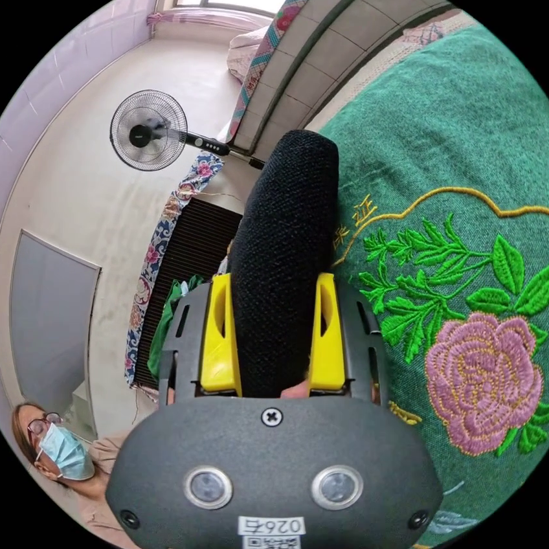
How far off is the spot at (x=196, y=166) from whoever took this picture, in feet? Return JSON.

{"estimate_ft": 4.5}

Please tell me the depth of the spot at (x=225, y=221) as seen from the camera. Give it in feet. Return JSON.

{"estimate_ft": 4.7}

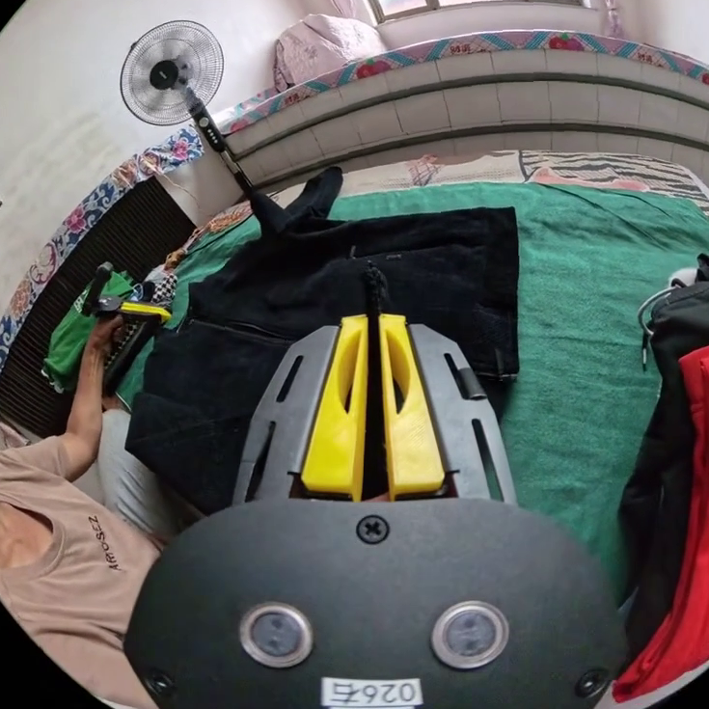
How far off is the spot at (x=219, y=295) from whoever took this picture, in feet? Return JSON.

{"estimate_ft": 2.6}

Please tell me the depth of the spot at (x=269, y=120) as seen from the camera. Give it in feet. Return JSON.

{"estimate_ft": 4.4}

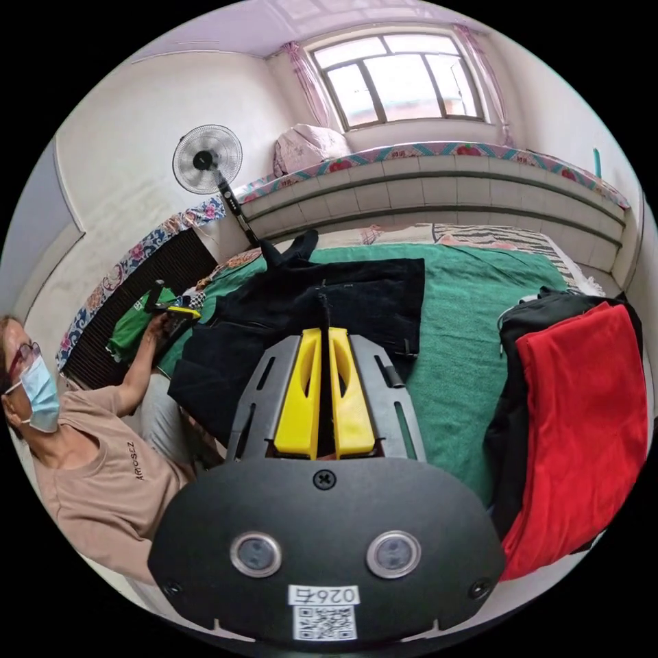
How far off is the spot at (x=223, y=369) from whoever took this picture, in feet? Return JSON.

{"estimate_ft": 1.9}

Please tell me the depth of the spot at (x=364, y=285) as seen from the camera. Give it in feet. Return JSON.

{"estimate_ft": 2.1}

